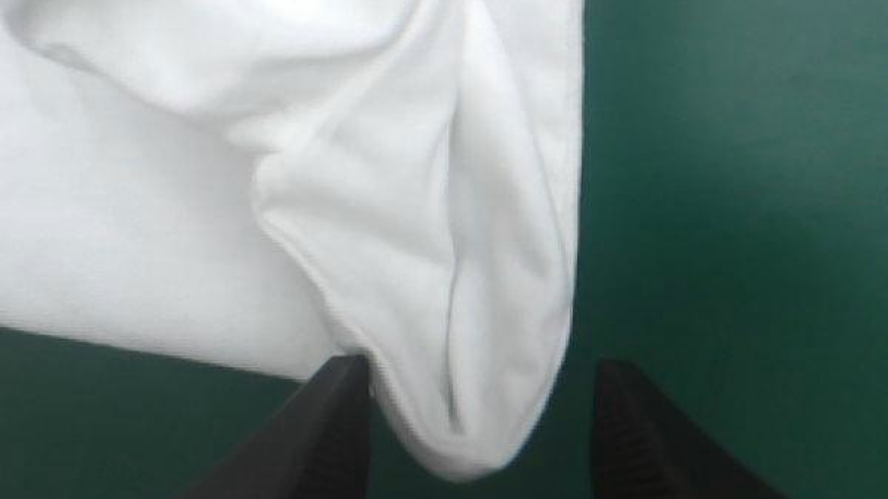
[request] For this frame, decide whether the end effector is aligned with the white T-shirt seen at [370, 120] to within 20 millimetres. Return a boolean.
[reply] false
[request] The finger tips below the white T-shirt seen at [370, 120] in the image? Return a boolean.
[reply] true
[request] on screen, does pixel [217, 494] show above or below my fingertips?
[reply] below
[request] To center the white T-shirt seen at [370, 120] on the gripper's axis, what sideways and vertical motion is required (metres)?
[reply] 0.018 to the left, then 0.047 up
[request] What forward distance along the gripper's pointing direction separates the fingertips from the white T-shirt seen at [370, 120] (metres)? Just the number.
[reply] 0.012
